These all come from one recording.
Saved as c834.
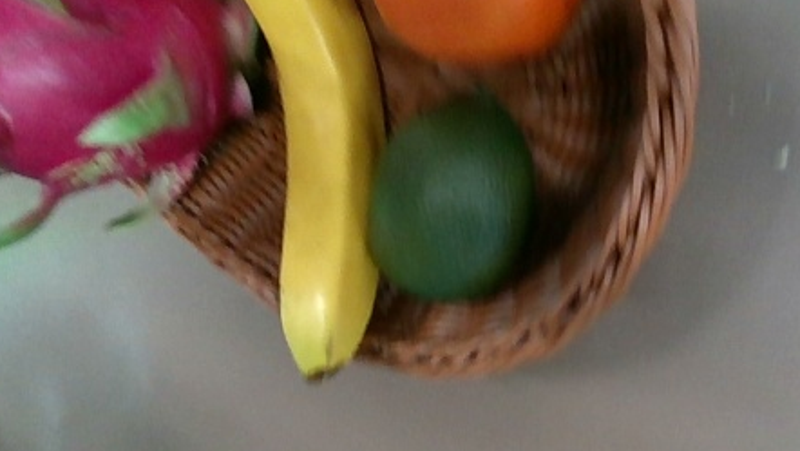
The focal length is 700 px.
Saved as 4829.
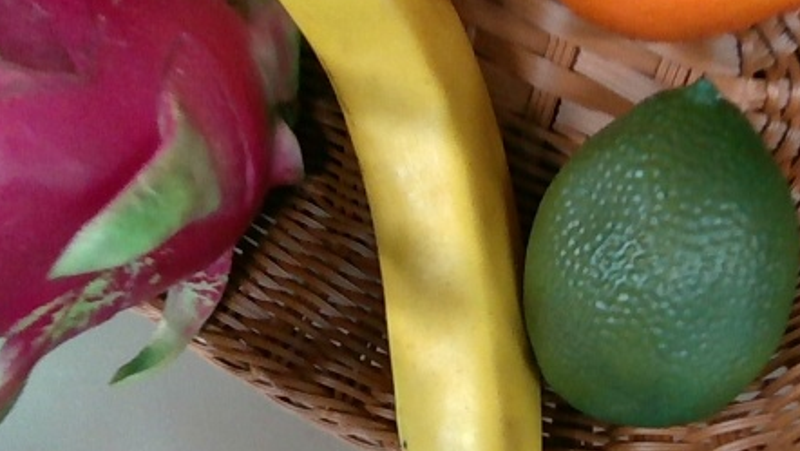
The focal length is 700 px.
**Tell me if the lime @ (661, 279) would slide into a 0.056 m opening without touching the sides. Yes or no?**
no

